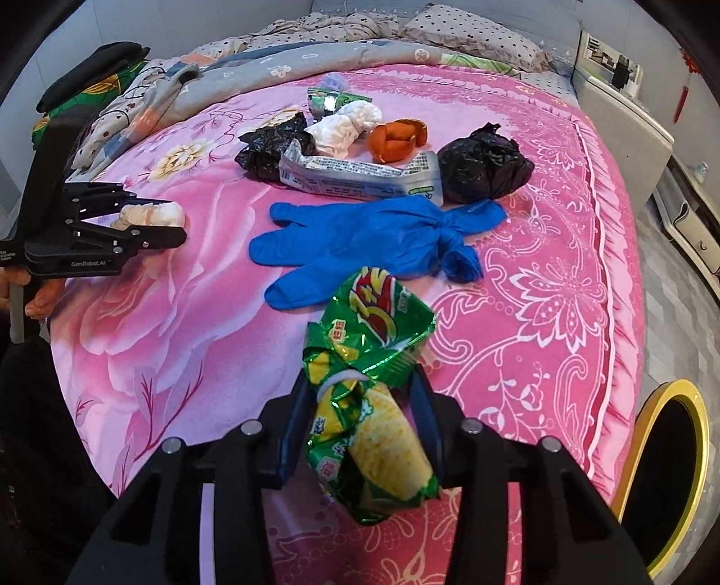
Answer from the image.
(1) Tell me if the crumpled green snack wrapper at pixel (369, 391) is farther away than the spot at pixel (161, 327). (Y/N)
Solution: N
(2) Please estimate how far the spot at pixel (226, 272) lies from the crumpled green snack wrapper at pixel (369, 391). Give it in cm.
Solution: Close to 13.1 cm.
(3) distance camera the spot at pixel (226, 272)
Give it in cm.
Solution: It's about 16.9 cm away.
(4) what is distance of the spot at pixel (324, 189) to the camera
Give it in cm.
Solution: Roughly 19.6 cm from the viewpoint.
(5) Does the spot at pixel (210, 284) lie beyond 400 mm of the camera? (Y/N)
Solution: N
